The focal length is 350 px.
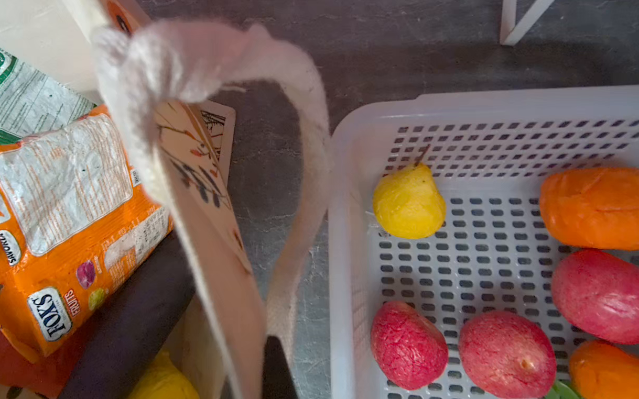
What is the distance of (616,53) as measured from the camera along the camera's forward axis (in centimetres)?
37.9

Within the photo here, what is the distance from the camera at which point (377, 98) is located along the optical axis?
369 mm

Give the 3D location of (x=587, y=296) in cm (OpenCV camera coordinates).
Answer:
(17.8, 5.9, 29.1)

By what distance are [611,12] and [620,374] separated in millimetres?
306

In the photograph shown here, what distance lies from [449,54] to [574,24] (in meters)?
0.117

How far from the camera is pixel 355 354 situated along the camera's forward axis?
239 millimetres

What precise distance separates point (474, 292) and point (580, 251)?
0.079 meters

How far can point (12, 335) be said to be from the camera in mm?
165

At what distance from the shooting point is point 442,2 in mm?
386

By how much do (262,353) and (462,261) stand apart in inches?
11.44

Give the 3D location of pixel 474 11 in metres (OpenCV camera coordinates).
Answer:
(0.155, -0.183, 0.384)

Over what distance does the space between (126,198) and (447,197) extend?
0.275 m

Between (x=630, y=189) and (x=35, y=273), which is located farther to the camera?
(x=630, y=189)

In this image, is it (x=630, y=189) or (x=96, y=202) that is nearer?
(x=96, y=202)

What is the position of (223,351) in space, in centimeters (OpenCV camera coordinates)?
(-1.9, 2.7, 6.9)

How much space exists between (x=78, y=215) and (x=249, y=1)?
12.28 inches

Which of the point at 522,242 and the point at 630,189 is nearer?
the point at 630,189

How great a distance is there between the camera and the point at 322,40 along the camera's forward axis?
1.238 ft

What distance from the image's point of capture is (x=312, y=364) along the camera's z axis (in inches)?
13.02

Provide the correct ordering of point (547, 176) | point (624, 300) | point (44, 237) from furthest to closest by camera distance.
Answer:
1. point (547, 176)
2. point (624, 300)
3. point (44, 237)

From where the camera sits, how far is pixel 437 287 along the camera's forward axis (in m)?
0.338

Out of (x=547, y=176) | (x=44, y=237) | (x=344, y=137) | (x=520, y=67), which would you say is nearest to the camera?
(x=44, y=237)

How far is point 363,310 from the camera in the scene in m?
0.297
